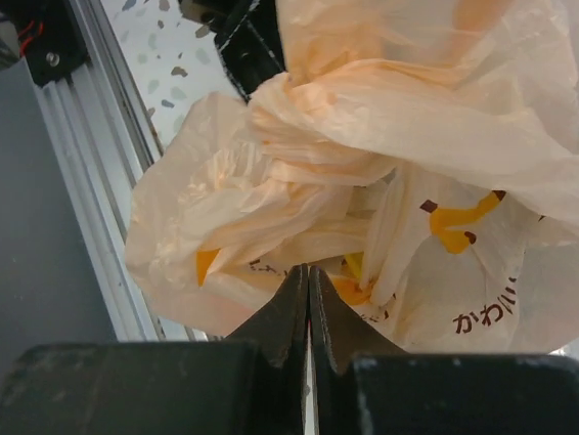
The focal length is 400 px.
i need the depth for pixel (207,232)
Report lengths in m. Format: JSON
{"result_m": 0.149}

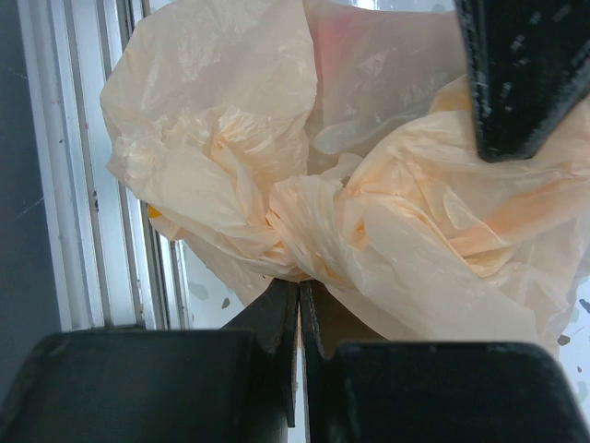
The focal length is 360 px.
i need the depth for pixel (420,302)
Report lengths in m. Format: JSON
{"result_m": 0.100}

